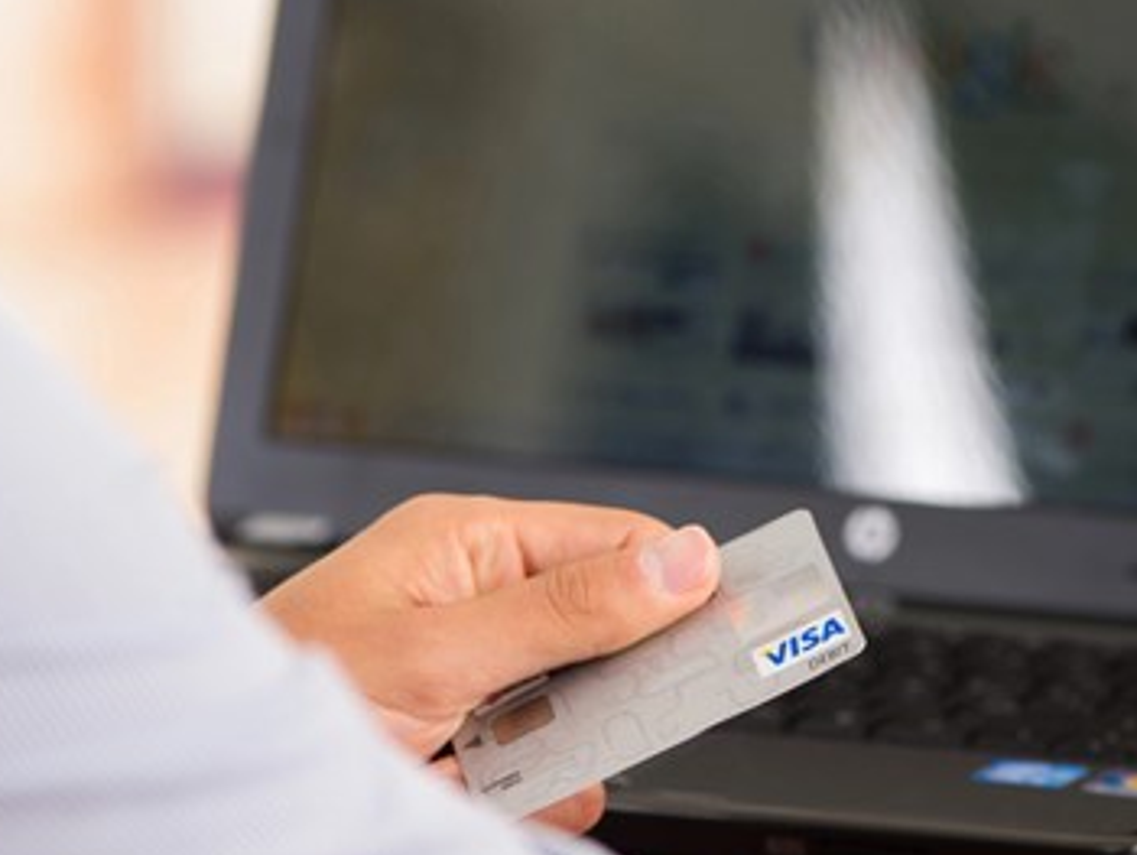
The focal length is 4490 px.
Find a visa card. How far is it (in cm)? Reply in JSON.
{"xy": [670, 674], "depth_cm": 87.2}
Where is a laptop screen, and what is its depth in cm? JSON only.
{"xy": [911, 99], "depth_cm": 114.2}
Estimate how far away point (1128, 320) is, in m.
1.127
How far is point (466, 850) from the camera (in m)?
0.667
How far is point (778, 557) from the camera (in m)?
0.867
